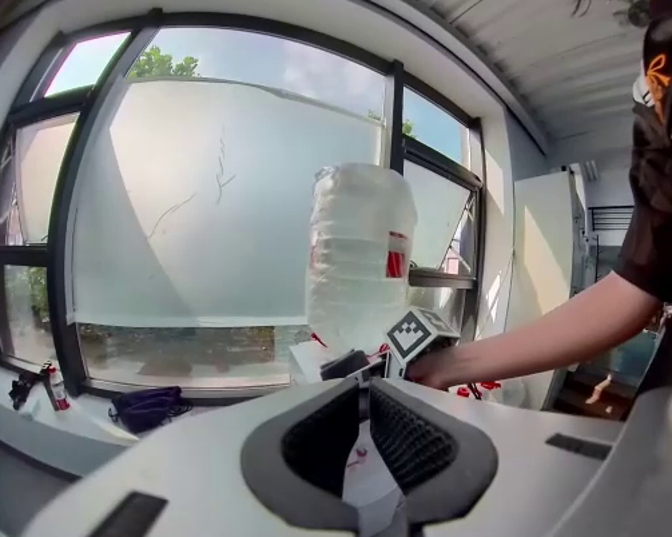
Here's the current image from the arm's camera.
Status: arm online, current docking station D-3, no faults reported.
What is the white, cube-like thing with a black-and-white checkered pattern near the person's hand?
It is a block carrying a printed square marker, like those used for camera tracking.
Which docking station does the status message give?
D-3
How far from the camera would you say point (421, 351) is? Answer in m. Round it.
0.23 m
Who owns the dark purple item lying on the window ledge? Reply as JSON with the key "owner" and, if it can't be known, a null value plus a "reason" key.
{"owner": null, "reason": "The photo does not show who owns it."}
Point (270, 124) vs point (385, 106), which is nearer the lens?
Point (270, 124)
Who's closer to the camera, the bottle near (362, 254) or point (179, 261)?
The bottle near (362, 254)
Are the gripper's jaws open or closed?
Closed or nearly closed
